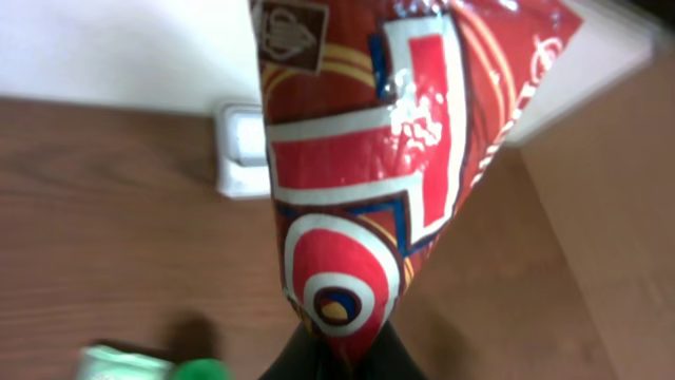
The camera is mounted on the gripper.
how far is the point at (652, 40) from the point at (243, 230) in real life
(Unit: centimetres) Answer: ~86.9 cm
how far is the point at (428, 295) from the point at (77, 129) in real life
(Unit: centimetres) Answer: ~61.4 cm
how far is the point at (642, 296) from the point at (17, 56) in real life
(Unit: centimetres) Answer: ~113.5 cm
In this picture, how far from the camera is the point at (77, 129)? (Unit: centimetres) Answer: ~46.7 cm
